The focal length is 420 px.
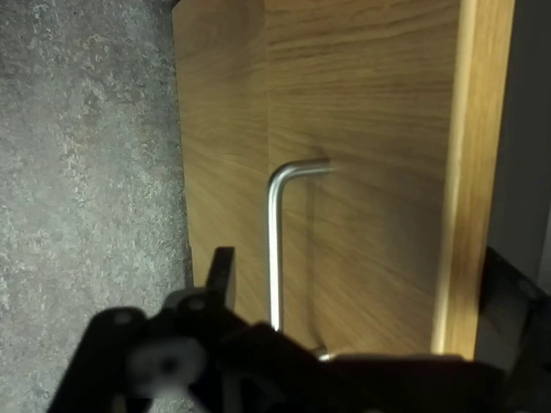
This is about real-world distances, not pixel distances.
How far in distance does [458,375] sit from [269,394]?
4.2 cm

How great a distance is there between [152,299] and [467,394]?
892 millimetres

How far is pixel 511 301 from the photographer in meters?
0.130

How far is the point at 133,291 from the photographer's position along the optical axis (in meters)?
0.888

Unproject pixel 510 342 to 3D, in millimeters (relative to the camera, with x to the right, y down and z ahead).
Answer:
(71, 42, 131)

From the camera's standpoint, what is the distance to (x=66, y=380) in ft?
0.286

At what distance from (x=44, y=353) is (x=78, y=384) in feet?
3.005

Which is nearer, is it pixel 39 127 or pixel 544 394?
pixel 544 394

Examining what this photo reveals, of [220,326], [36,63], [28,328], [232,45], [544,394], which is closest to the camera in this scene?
[544,394]

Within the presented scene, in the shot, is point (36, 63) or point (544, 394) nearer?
point (544, 394)

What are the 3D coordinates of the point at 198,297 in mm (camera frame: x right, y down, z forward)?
(-21, 25, 117)

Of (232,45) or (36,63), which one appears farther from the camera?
(36,63)

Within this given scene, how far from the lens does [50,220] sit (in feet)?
2.598

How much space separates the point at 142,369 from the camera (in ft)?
0.358

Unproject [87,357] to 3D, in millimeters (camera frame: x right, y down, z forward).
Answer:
(-42, 34, 93)

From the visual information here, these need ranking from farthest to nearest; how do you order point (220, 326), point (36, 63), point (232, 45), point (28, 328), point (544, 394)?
point (28, 328) > point (36, 63) > point (232, 45) > point (220, 326) > point (544, 394)

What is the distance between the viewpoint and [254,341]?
0.304ft

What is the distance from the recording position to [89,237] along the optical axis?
2.711 ft

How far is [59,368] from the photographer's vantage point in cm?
87.2

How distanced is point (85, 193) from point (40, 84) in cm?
20.8

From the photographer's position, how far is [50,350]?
854 millimetres

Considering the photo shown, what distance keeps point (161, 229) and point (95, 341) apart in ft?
2.635

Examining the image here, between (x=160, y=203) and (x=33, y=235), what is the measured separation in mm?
239
